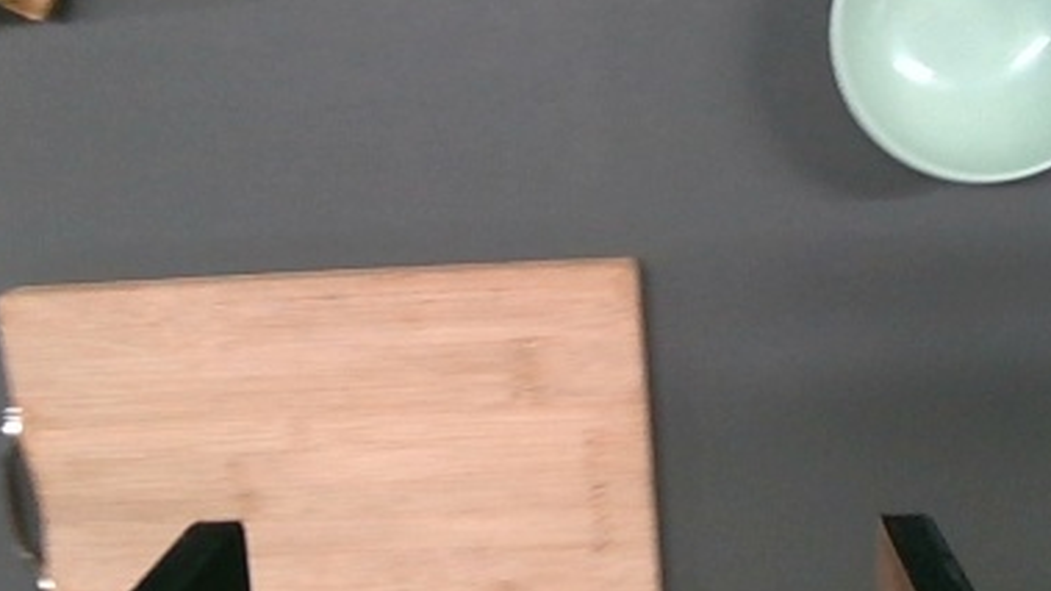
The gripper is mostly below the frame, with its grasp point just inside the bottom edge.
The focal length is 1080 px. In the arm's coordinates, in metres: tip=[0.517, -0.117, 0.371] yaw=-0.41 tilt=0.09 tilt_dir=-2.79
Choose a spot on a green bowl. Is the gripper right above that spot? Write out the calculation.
Green bowl: at (994, 1)
Going straight down, the gripper lands at: (662, 195)
Error right in the picture ≈ 0.158 m
Error up in the picture ≈ 0.091 m
Picture right, in the arm's axes = (cos(yaw), sin(yaw)) = (cos(-0.41), sin(-0.41)) = (0.917, -0.399)
Picture up, in the arm's axes = (-sin(yaw), cos(yaw)) = (0.399, 0.917)
Move = error right × picture right + error up × picture up = 0.158 × (0.917, -0.399) + 0.091 × (0.399, 0.917) = (0.181, 0.020) m
Target = tip + move = (0.517, -0.117) + (0.181, 0.020) = (0.698, -0.097) m
Length of the move = √(0.181² + 0.020²) = 0.182 m
Lined up (within 0.02 m)? 0.182 ≥ 0.02, so no
